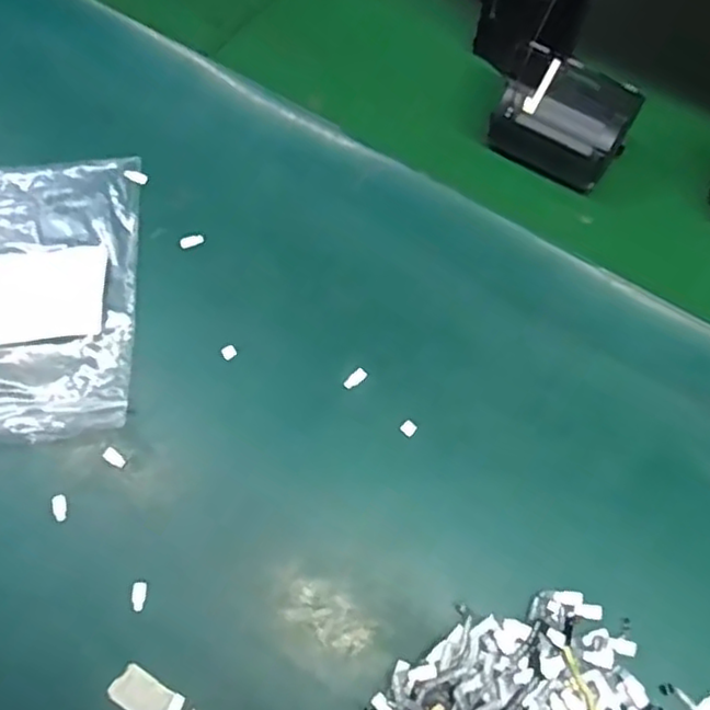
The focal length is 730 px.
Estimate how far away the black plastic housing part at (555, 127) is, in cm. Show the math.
Opposite edges: (503, 91), (623, 148)
Actual size ≈ 7.0 cm
Size in pixels = √((623 - 503)² + (148 - 91)²) = 133 px
Distance = focal length × actual size / size in pixels = 730 × 7.0 / 133 = 38.4 cm
